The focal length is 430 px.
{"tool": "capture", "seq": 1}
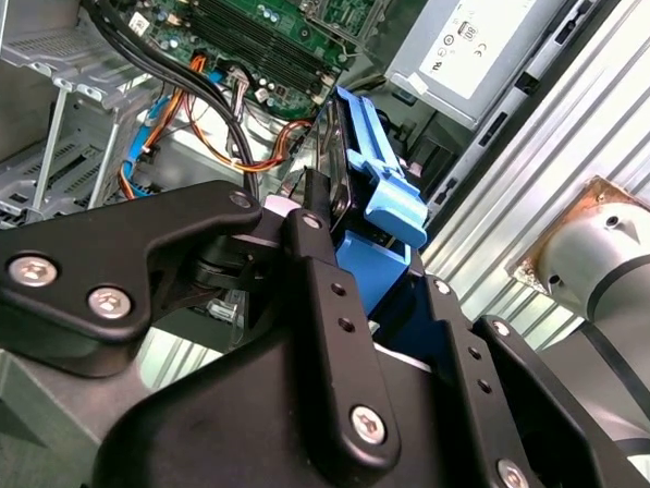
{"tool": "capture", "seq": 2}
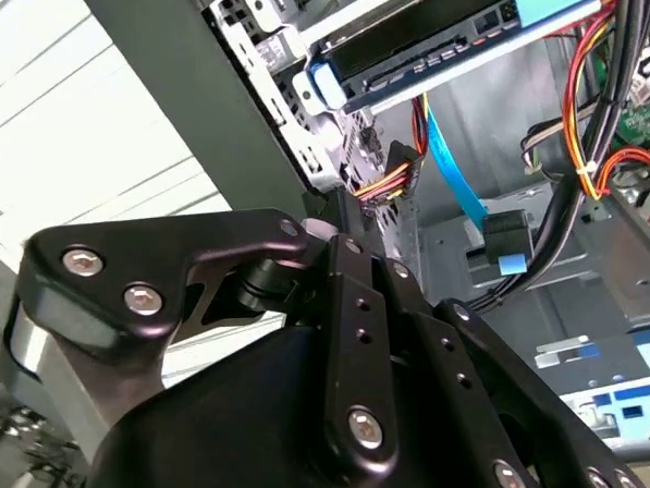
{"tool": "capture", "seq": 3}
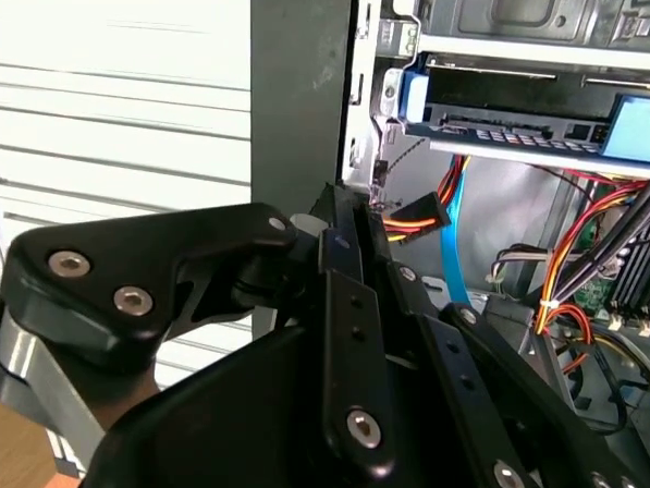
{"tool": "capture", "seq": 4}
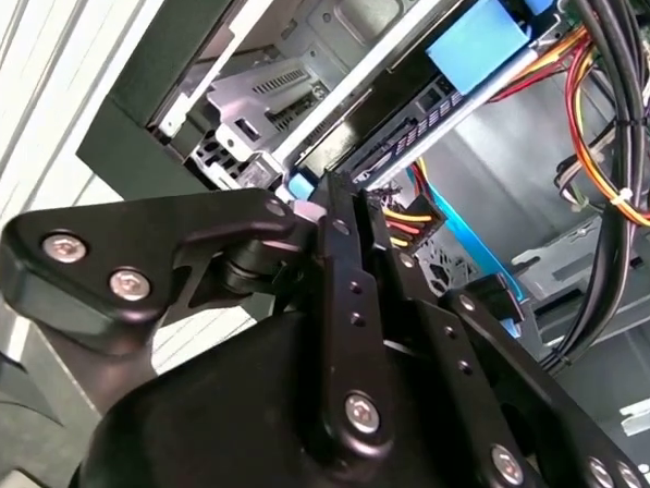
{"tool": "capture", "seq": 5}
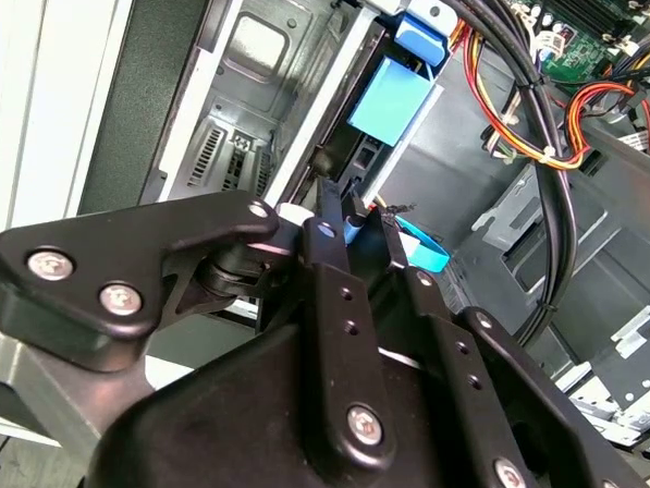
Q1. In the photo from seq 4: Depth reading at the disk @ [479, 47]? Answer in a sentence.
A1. That's 145 mm.

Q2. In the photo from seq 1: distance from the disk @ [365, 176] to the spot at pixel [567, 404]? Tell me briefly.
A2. Approximately 91 mm.

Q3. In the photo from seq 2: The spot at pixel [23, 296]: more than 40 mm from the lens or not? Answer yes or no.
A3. Yes

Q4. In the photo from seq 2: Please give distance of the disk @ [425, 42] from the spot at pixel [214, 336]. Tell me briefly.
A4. Roughly 433 mm in a straight line.

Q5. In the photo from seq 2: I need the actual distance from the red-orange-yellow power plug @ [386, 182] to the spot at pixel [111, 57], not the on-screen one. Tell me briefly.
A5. Looks like 274 mm.

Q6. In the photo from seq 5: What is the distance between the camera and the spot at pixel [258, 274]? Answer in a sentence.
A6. It's roughly 115 mm from the lens.

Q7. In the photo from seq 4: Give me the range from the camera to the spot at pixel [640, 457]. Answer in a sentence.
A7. It's about 170 mm away.

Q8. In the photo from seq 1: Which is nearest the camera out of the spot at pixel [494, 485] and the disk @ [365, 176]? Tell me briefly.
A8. the spot at pixel [494, 485]

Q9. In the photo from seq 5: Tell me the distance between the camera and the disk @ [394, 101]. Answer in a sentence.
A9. It's roughly 154 mm from the lens.

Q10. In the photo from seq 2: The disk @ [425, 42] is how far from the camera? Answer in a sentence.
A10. The camera is 158 mm from the disk @ [425, 42].

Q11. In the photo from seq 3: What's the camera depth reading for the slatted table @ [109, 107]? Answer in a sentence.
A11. I'd estimate 373 mm.

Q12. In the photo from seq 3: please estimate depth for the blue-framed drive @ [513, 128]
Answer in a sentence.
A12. Its depth is about 163 mm.

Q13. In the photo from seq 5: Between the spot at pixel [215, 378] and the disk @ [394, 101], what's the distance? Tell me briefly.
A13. About 120 mm apart.

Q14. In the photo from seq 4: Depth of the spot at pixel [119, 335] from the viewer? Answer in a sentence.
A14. I'd estimate 67 mm.

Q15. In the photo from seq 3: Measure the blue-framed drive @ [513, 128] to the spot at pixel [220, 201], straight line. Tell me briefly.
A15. Around 280 mm, point to point.

